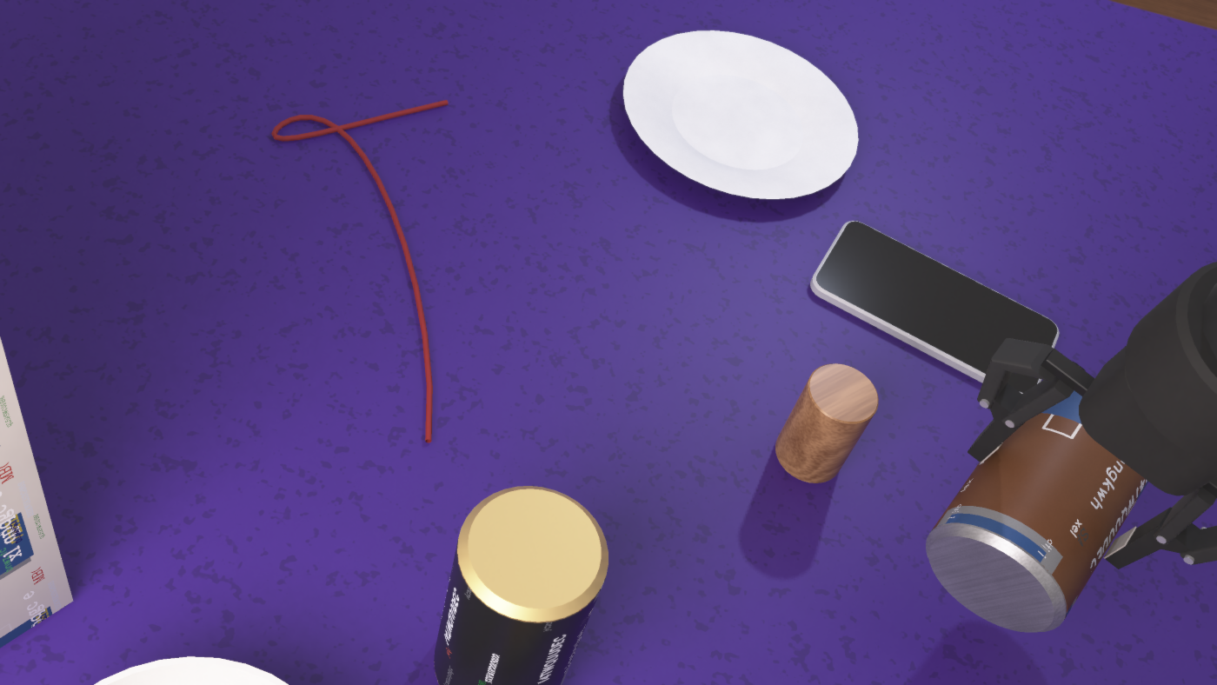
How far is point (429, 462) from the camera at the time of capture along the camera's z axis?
72.1 cm

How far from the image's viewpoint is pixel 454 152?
871mm

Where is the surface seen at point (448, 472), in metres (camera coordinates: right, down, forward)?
(-0.088, 0.072, 0.719)

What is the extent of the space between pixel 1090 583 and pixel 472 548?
0.395 m

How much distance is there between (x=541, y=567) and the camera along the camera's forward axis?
557 millimetres

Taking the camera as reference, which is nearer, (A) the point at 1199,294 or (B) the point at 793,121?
(A) the point at 1199,294

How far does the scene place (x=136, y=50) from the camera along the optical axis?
34.29 inches

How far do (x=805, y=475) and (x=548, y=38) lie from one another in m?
0.396

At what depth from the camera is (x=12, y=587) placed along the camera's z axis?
1.924ft

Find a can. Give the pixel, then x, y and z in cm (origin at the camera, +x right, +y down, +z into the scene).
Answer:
(1033, 522), at (20.0, 8.5, 61.7)

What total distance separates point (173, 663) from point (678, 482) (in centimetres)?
29.4

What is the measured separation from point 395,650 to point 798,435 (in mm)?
252

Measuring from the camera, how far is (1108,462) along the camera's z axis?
0.641m

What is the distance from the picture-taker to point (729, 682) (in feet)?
2.215

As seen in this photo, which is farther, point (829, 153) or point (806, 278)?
point (829, 153)

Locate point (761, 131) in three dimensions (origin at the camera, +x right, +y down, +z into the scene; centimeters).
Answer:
(11.0, -15.1, 93.7)

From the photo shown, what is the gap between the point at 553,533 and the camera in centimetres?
56.8

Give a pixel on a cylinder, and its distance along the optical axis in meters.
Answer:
[826, 422], 0.717 meters

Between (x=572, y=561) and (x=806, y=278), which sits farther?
(x=806, y=278)
